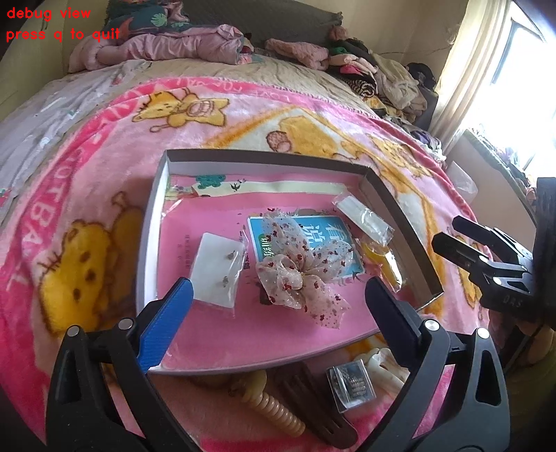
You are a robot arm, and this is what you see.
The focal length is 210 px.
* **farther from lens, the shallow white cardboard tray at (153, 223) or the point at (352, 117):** The point at (352, 117).
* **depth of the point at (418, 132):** 120.2 cm.
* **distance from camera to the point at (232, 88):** 50.7 cm.
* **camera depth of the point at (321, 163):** 29.4 cm.
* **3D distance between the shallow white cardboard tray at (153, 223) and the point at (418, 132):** 166.2 cm.
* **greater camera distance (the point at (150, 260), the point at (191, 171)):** The point at (191, 171).
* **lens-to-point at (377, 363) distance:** 14.4 cm.
